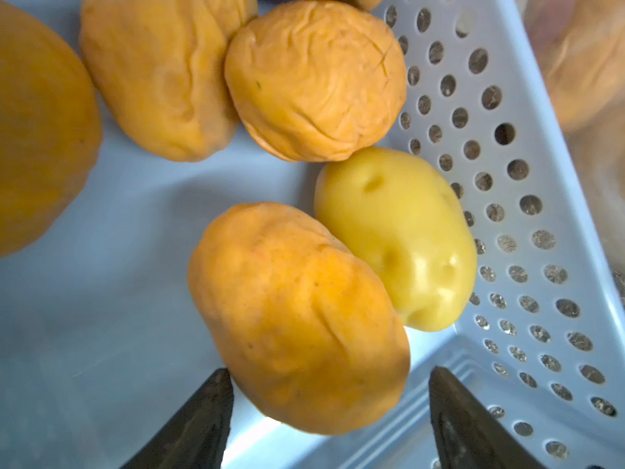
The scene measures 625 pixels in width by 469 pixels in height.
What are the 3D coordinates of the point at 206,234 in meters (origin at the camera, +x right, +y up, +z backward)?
(-0.034, 0.000, -0.088)

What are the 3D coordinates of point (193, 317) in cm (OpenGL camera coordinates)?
(-5.5, -3.6, -12.6)

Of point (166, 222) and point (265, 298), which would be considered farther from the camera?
point (166, 222)

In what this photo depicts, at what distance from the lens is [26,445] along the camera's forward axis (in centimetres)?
10.7

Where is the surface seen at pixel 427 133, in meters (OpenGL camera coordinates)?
(0.058, 0.048, -0.128)

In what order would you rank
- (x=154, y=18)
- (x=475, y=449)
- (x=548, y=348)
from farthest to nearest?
(x=548, y=348)
(x=154, y=18)
(x=475, y=449)

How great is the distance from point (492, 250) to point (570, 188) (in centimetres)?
3.9

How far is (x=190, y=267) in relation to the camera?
90mm

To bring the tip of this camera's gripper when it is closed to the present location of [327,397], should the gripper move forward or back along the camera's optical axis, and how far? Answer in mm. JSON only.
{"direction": "back", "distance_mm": 18}

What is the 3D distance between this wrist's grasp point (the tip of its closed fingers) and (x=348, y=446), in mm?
76

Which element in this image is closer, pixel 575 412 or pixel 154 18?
pixel 154 18

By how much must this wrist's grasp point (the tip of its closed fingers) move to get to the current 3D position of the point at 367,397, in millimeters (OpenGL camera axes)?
(10, 4, 17)

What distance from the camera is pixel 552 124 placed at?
0.279 ft

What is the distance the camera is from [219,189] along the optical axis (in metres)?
0.132

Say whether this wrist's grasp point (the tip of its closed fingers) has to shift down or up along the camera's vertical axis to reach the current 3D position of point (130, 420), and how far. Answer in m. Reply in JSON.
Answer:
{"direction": "down", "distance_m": 0.023}

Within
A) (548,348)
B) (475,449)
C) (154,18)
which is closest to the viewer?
(475,449)

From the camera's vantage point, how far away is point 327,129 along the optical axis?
9.3 cm

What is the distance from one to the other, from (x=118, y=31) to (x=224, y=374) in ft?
0.355

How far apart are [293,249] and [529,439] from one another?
0.151 meters

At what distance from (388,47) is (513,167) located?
0.067m

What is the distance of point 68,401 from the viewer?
0.365ft

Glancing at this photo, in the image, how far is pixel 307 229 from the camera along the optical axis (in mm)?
90

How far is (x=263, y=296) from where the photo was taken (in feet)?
0.259

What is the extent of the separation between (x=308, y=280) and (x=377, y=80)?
7.6cm

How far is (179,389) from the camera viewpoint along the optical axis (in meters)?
0.122

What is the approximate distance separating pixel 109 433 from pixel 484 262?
7.05 inches

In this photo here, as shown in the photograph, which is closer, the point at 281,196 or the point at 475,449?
the point at 475,449
